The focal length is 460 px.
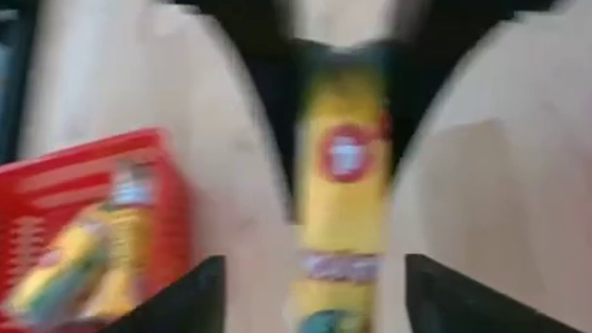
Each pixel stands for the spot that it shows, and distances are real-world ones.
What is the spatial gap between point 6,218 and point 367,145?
282 mm

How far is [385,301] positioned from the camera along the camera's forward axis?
231 mm

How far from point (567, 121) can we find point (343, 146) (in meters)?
0.17

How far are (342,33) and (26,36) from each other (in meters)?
0.29

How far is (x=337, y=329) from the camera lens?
0.11 m

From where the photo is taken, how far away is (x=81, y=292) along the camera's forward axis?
0.24m

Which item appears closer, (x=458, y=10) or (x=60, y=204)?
(x=458, y=10)

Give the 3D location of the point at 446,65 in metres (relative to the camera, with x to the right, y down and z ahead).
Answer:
(0.036, -0.024, 0.115)

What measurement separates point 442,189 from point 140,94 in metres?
0.23

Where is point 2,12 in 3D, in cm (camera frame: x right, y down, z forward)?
(-27.0, -14.2, 41.0)

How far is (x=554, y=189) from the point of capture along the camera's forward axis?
22.5cm

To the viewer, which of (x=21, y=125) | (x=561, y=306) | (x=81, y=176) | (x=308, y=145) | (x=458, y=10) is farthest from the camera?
(x=21, y=125)

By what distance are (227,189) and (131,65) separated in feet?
0.47

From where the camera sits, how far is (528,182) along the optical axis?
230 millimetres

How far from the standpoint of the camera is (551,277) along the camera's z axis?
21.2 centimetres

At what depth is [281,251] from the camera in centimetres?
25.9

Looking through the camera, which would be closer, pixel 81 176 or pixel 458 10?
pixel 458 10

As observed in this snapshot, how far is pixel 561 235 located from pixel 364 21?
16.7 cm

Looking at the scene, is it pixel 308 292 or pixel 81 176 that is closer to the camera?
pixel 308 292

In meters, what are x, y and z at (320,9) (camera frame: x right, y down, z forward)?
(0.016, -0.104, 0.311)

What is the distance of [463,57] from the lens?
0.11 m

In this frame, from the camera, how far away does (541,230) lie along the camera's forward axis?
220 millimetres

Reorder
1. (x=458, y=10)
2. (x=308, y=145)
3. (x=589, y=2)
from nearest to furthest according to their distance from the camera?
(x=458, y=10)
(x=308, y=145)
(x=589, y=2)
